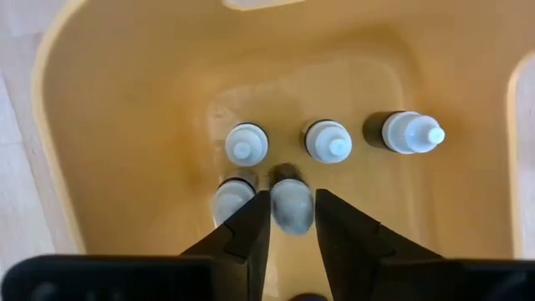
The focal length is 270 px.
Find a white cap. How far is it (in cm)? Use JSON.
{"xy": [246, 143], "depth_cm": 11.2}
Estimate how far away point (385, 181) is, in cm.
14.6
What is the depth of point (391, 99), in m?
0.141
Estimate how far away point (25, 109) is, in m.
0.142
